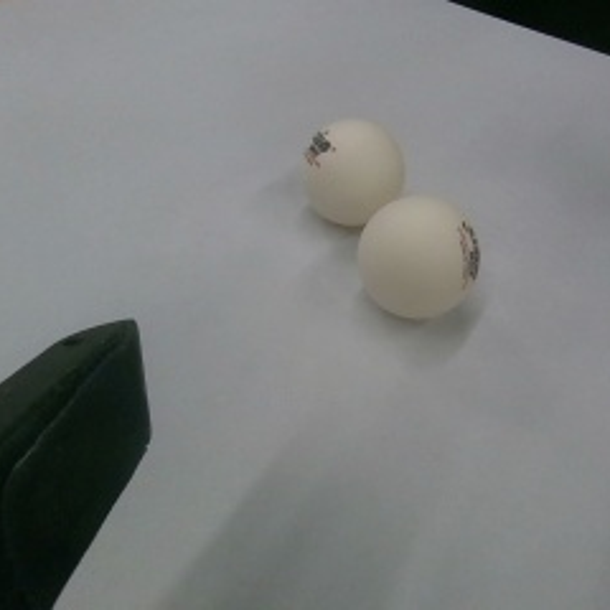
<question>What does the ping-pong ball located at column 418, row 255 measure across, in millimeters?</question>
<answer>37 millimeters</answer>
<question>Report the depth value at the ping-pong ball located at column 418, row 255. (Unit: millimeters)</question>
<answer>164 millimeters</answer>
